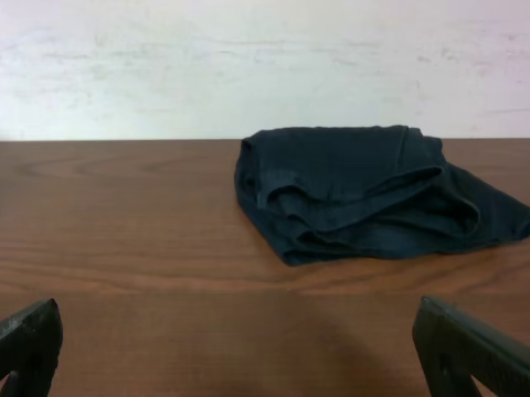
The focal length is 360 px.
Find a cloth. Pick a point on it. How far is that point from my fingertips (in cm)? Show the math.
Where the fingertips would meet: at (234, 328), depth ≈ 9.5 cm
Cloth: at (352, 192), depth ≈ 39.6 cm
Forward = object depth − fingertip depth = 39.6 − 9.5 = 30.1 cm
Right of the fingertips ≈ 13.0 cm
Down from the fingertips ≈ -4.0 cm
Distance = √(forward² + right² + down²) = √(30.1² + 13.0² + (-4.0)²) = 33.0 cm
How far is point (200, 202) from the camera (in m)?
0.45
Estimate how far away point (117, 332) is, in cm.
28.5
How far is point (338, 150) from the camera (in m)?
0.46
